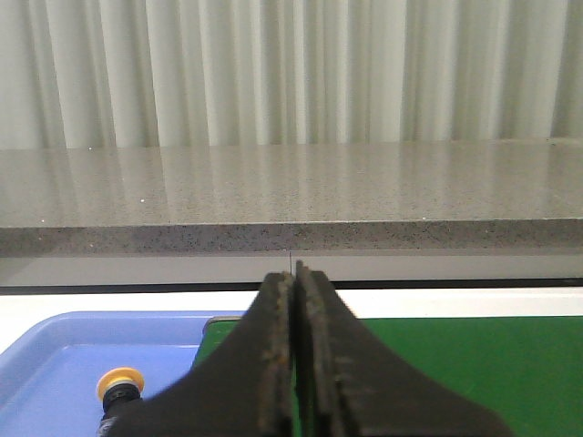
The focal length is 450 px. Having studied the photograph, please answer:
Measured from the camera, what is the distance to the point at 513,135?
1080 millimetres

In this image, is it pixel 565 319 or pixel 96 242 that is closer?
pixel 565 319

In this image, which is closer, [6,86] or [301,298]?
[301,298]

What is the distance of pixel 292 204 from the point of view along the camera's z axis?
642 mm

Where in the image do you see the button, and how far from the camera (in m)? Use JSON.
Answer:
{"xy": [121, 387], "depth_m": 0.366}

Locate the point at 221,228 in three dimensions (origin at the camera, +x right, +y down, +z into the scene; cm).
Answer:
(-9.0, 3.8, 57.1)

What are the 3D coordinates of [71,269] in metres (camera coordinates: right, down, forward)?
(-0.295, 0.094, 0.600)

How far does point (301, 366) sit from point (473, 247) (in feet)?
1.678

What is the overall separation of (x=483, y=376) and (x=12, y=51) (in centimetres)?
123.4

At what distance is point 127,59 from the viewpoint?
1110 mm

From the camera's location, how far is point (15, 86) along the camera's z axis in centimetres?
113.2

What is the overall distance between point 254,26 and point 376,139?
397 millimetres

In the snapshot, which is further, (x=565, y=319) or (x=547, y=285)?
(x=547, y=285)

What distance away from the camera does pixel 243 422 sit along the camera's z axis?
0.186 ft

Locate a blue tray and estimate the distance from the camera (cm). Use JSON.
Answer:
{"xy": [65, 350], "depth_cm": 47.6}

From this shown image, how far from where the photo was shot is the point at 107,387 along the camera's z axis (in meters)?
0.372

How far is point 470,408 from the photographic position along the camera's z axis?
61mm

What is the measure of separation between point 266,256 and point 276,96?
2.037 feet

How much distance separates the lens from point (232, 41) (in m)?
1.087
